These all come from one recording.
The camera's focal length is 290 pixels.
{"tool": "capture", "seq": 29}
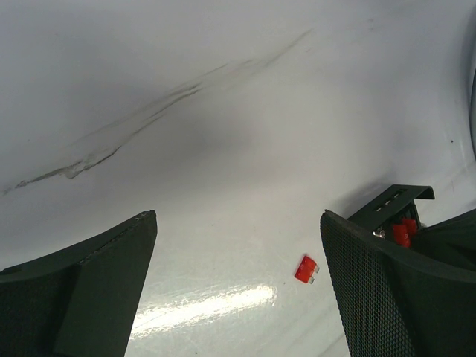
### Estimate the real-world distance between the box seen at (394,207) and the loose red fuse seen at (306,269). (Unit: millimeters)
89

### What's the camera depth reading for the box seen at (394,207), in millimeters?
238

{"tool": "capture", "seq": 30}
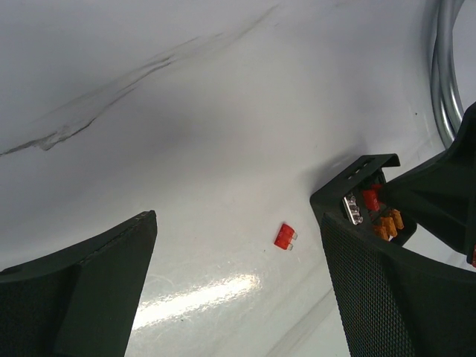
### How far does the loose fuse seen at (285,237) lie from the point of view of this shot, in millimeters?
241

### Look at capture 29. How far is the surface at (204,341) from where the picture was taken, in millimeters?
198

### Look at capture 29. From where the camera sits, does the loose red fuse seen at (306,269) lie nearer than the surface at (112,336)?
no

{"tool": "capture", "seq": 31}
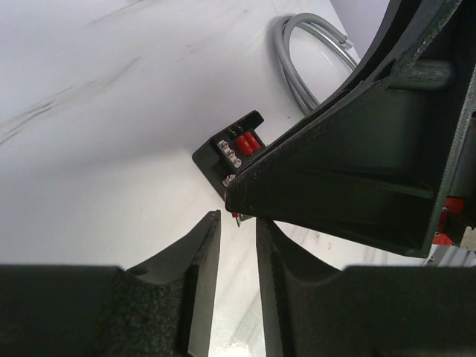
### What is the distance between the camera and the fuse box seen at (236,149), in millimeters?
288

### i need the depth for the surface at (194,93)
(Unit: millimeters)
315

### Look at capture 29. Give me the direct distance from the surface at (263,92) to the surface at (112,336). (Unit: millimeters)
171

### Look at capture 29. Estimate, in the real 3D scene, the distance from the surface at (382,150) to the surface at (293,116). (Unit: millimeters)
102

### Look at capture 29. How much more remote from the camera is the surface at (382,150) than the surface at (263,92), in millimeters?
56

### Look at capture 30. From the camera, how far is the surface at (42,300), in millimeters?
72

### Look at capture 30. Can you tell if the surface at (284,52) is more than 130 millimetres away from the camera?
yes

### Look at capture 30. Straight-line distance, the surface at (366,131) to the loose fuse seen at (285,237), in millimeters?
141

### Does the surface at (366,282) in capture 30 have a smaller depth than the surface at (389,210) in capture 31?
yes

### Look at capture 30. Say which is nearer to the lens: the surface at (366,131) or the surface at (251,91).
surface at (251,91)

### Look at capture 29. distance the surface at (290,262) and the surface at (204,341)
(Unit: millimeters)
84

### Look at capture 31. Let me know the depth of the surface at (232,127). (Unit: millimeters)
293

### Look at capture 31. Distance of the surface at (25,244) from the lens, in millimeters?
184

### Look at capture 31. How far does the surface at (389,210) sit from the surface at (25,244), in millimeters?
209

